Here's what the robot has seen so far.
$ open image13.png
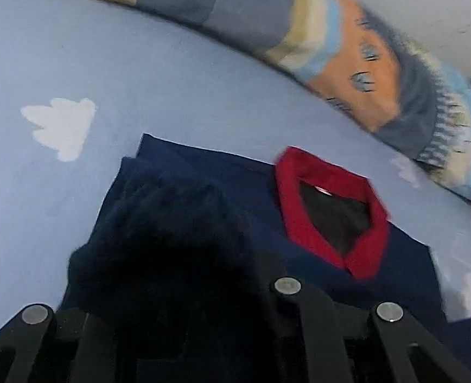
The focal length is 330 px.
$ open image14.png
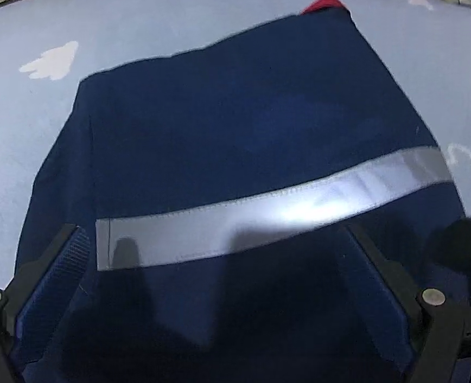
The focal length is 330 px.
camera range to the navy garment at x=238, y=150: 17 cm
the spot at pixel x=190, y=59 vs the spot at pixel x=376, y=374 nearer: the spot at pixel x=376, y=374
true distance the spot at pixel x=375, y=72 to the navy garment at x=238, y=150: 12 cm
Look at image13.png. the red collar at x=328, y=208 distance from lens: 39 cm
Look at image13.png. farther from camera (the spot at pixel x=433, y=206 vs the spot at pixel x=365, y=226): the spot at pixel x=433, y=206
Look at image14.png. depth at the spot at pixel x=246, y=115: 18 cm
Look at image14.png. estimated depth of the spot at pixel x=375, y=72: 21 cm
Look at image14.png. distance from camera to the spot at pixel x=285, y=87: 20 cm
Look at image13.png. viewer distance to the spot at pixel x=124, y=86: 35 cm
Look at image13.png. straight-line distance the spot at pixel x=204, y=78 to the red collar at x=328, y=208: 23 cm
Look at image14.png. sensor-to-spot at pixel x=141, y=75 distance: 20 cm
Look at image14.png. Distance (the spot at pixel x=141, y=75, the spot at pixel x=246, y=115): 8 cm
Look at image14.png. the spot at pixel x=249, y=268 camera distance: 14 cm
